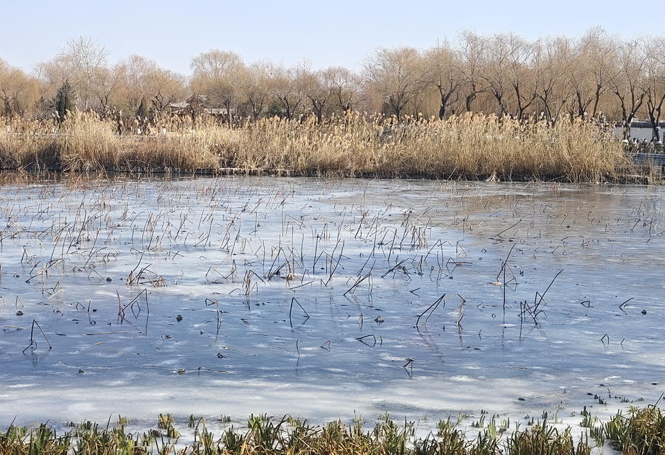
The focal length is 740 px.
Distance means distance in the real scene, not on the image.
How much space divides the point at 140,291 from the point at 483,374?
2.80 meters

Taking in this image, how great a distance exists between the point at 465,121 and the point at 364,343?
1391 cm

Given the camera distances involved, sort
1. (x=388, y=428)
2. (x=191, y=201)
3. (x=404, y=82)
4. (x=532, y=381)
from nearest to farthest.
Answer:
(x=388, y=428), (x=532, y=381), (x=191, y=201), (x=404, y=82)

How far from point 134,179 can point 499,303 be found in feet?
41.6

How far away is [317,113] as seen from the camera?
61688 millimetres

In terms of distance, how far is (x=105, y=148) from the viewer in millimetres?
18656

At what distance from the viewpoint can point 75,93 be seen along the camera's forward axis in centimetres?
5409

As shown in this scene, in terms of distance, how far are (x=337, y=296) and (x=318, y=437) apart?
8.85ft

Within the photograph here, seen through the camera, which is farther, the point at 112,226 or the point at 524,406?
the point at 112,226

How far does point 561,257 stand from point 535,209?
14.2 ft

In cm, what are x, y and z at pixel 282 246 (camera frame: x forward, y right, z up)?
(758, -51, -19)

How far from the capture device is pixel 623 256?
7.11m

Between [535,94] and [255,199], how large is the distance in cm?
3999

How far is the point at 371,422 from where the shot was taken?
3.06 metres

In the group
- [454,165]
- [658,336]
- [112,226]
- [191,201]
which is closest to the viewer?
[658,336]

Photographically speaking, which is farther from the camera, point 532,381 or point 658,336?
point 658,336

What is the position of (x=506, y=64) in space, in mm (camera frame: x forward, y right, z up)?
(53094, 12403, 11636)

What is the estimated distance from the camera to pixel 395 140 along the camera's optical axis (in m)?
18.7

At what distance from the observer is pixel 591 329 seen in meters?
4.55

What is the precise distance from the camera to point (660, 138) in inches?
1361

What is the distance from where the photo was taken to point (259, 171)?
1825 cm

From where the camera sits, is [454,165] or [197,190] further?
[454,165]

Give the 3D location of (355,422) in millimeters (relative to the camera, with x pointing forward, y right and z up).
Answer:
(3037, 92, -796)
